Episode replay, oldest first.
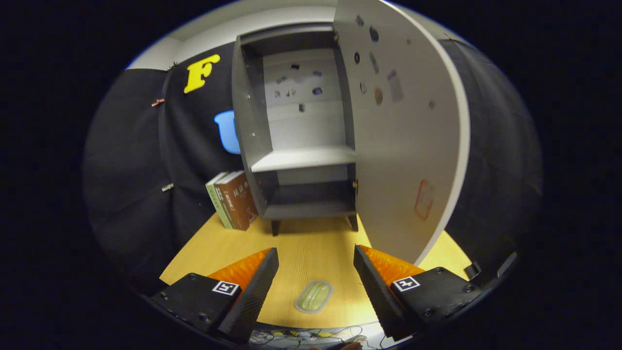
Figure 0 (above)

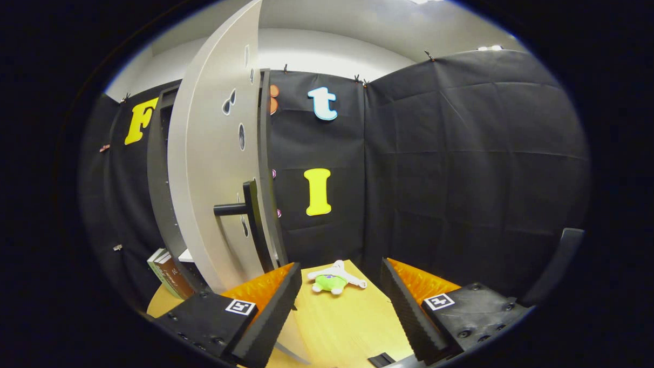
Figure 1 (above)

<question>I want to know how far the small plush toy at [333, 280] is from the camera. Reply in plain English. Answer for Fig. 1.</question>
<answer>From where the picture was taken, the small plush toy at [333, 280] is about 63.1 cm away.</answer>
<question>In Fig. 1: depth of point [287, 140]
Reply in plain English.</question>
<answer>Relative to the camera, point [287, 140] sits at a depth of 99.7 cm.</answer>
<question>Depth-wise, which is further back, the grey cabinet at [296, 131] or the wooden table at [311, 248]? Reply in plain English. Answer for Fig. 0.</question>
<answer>Depth comparison of the grey cabinet at [296, 131] and the wooden table at [311, 248]: the farther is the grey cabinet.</answer>
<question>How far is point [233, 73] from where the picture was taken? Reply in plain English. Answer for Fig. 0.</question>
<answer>The estimated depth of point [233, 73] from the camera is 32.5 cm.</answer>
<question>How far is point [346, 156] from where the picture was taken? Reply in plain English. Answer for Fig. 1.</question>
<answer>From the lens, point [346, 156] is about 114.4 cm away.</answer>
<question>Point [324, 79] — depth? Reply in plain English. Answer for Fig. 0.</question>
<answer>As far as I can tell, point [324, 79] is 59.0 cm from the camera.</answer>
